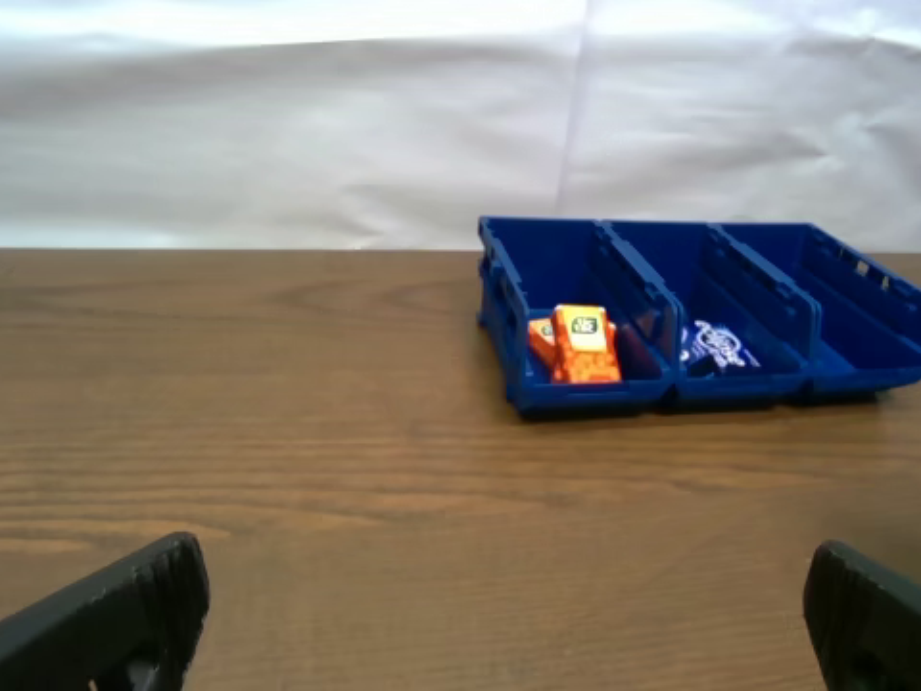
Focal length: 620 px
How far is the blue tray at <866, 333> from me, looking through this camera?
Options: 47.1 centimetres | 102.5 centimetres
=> 47.1 centimetres
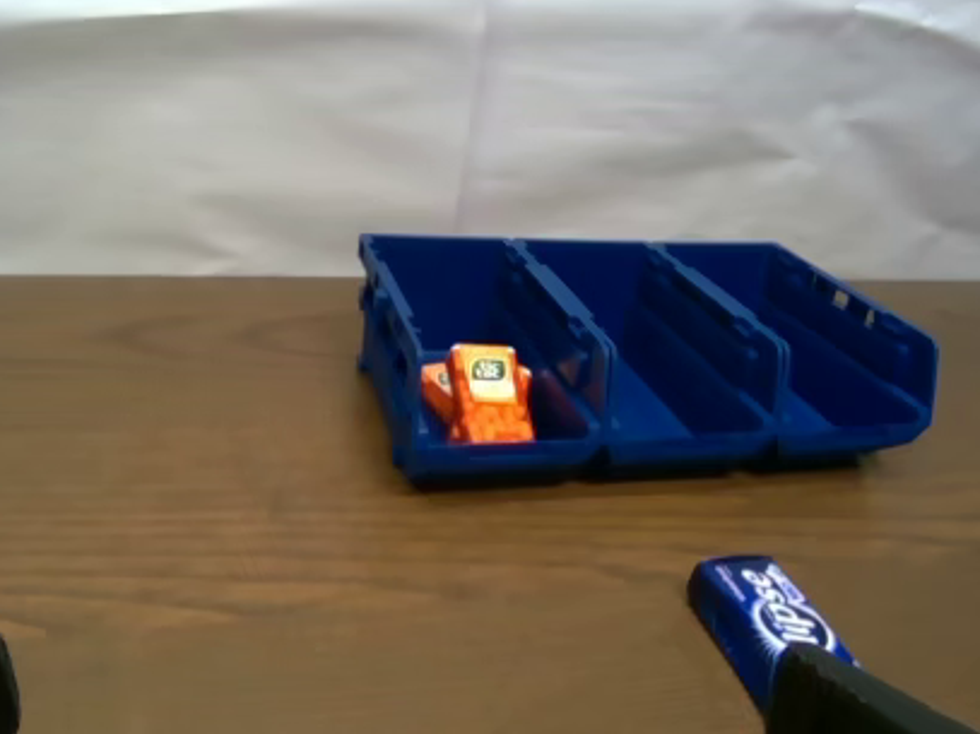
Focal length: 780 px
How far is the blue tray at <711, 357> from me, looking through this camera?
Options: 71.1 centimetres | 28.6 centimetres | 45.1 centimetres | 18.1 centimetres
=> 45.1 centimetres
